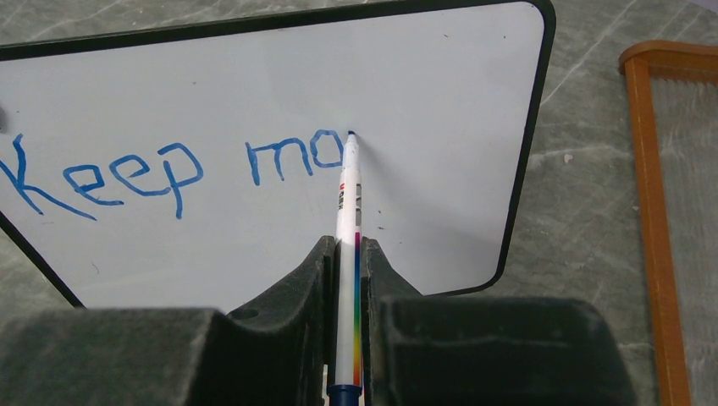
Next: depth of the spot at (x=196, y=196) minus depth of the spot at (x=149, y=117). [inches] Round it. 1
For this image, determine the depth of the spot at (x=638, y=179). [inches] Round it. 13
Quick one: depth of the spot at (x=80, y=29) (inches)? Round it. 15
Not the pixel distance, the real one: how far is the spot at (x=149, y=117) from the spot at (x=505, y=175) (inches)? Round it. 8
What's the depth to the spot at (x=304, y=216) (inches)? Round it. 9
Quick one: depth of the spot at (x=505, y=175) (inches)? Round it. 9
